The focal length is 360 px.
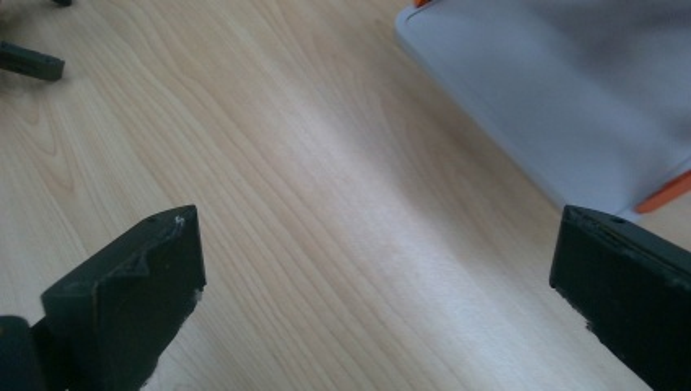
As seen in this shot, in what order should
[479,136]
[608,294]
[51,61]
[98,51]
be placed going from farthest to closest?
[98,51]
[51,61]
[479,136]
[608,294]

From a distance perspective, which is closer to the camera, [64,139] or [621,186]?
[621,186]

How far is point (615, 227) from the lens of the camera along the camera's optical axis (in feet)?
0.243

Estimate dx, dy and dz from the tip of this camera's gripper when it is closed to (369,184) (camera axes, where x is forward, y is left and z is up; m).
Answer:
(0.151, -0.009, 0.014)

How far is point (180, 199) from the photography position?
26.7 centimetres

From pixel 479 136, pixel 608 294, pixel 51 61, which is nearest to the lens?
pixel 608 294

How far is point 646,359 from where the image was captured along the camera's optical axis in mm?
66

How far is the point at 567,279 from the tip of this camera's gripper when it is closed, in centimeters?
5.4

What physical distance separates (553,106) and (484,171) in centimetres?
7.9

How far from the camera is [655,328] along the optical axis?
6.3 centimetres

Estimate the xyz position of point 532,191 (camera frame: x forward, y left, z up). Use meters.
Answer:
(0.255, -0.135, 0.003)

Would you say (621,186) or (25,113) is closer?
(621,186)

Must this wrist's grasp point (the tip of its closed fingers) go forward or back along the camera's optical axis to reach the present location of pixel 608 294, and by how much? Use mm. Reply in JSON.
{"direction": "back", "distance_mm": 40}

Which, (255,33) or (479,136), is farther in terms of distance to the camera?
(255,33)

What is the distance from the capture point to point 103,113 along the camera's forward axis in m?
0.301

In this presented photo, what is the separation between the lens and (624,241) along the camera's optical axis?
0.229ft

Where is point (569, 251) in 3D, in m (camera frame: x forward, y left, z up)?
(0.082, -0.052, -0.013)

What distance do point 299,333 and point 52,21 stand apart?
38.0 cm

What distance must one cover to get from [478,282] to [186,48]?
1.031 feet

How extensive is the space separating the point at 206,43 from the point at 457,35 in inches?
8.81

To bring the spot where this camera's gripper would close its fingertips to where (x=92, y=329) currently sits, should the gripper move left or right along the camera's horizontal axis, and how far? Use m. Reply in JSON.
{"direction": "left", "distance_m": 0.048}

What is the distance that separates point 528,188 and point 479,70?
105 millimetres

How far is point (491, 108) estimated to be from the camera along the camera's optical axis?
27.7 centimetres

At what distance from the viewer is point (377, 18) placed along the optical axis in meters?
0.322

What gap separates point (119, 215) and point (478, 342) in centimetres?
26.8

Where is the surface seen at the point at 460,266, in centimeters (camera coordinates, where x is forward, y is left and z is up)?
(23.8, -7.8, -4.8)

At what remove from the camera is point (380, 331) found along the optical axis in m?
0.226
